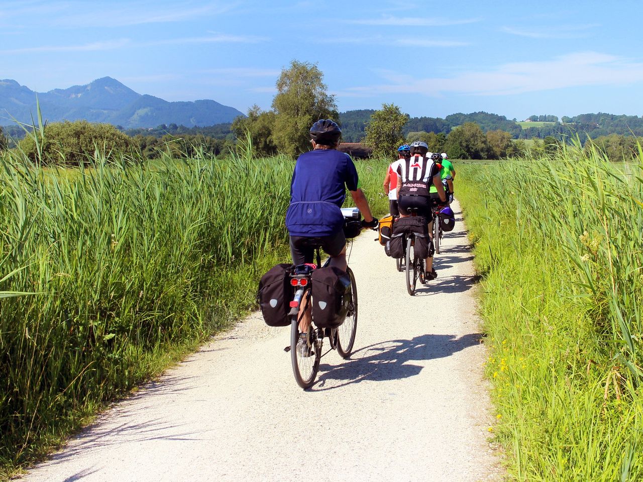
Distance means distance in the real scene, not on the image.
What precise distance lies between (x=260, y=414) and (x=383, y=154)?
3833cm

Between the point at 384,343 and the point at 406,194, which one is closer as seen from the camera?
the point at 384,343

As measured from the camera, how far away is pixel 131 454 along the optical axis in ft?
11.5

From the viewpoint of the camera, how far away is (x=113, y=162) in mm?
7023

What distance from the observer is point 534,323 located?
4.73 meters

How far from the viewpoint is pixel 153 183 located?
23.5ft

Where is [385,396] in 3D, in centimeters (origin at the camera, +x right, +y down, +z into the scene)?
(50, 121, 442)

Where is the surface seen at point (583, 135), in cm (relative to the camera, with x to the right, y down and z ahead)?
(271, -109, 588)

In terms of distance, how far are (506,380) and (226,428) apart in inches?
79.7

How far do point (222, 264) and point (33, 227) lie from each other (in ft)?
10.7

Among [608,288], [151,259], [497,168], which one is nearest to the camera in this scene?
[608,288]

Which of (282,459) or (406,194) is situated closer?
(282,459)

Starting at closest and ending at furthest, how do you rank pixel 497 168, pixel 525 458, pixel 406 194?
pixel 525 458
pixel 406 194
pixel 497 168

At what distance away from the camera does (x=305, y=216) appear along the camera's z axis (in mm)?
4457

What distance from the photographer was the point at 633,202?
4035mm

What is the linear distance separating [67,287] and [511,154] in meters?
9.13

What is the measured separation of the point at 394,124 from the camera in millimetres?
51094

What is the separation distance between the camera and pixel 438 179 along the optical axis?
8.63m

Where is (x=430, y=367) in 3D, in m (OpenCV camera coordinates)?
(0.97, 1.13, 5.07)

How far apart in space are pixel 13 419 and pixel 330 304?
2.26 m

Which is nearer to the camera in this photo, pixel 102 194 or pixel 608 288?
pixel 608 288

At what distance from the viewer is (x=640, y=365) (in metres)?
3.41

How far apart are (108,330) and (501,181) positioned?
28.6ft
